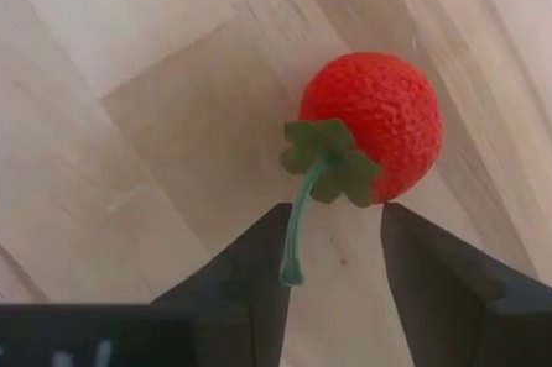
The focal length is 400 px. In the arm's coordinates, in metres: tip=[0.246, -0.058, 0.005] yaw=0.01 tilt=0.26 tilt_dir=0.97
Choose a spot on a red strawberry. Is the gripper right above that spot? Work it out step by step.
Red strawberry: pixel (376, 119)
Where the gripper would land: (329, 196)
Offset right in the image ≈ 0.004 m
Offset up in the image ≈ 0.027 m
Image right, in the arm's axes = (cos(yaw), sin(yaw)) = (cos(0.01), sin(0.01)) = (1.000, 0.010)
Image up, in the arm's axes = (-sin(yaw), cos(yaw)) = (-0.010, 1.000)
Move = offset right × image right + offset up × image up = 0.004 × (1.000, 0.010) + 0.027 × (-0.010, 1.000) = (0.004, 0.027) m
New position = tip + move = (0.246, -0.058) + (0.004, 0.027) = (0.250, -0.031) m
Distance to move = √(0.004² + 0.027²) = 0.027 m
Lined up (within 0.02 m)? 0.027 ≥ 0.02, so no
